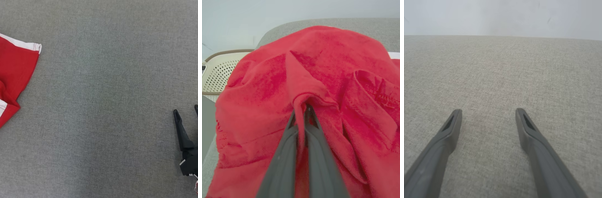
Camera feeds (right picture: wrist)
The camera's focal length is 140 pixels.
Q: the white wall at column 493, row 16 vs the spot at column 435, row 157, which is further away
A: The white wall at column 493, row 16 is the more distant one.
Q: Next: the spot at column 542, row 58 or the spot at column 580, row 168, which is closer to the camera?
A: The closer one is the spot at column 580, row 168.
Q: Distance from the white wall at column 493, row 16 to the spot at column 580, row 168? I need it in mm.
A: About 448 mm, straight-line.
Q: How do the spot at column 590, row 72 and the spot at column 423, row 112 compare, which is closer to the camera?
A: The spot at column 423, row 112 is nearer.
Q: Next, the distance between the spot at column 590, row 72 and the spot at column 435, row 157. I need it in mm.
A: It comes to 153 mm.
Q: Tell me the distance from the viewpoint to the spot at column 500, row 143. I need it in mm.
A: Maybe 89 mm.
